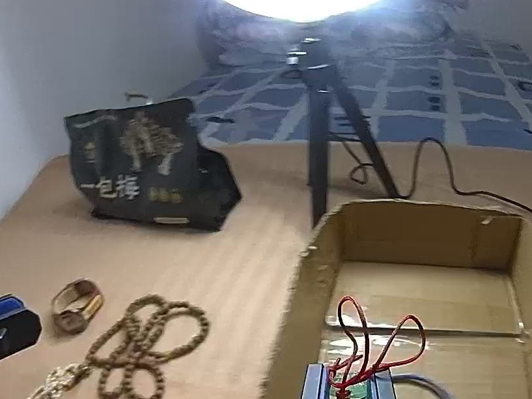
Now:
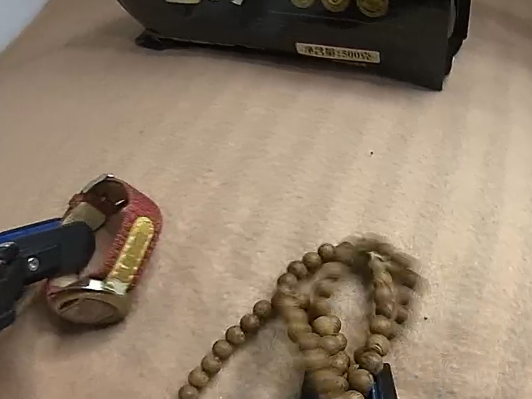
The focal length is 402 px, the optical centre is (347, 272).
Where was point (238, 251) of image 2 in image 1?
[122, 303]
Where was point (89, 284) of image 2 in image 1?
[68, 312]
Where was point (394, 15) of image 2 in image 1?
[185, 201]
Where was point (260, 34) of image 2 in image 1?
[142, 213]
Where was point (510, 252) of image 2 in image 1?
[216, 293]
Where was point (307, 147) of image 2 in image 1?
[153, 265]
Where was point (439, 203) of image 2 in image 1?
[194, 279]
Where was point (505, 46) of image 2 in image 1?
[265, 196]
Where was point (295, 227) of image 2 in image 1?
[142, 294]
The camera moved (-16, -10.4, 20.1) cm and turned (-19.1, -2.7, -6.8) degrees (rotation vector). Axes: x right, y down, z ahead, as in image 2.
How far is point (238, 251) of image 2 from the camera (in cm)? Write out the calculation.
In image 1: (122, 303)
Lens distortion: too large to triangulate
Depth by eye ≈ 14.7 cm
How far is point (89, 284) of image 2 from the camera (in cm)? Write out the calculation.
In image 1: (68, 312)
Lens distortion: too large to triangulate
Depth by eye ≈ 11.8 cm
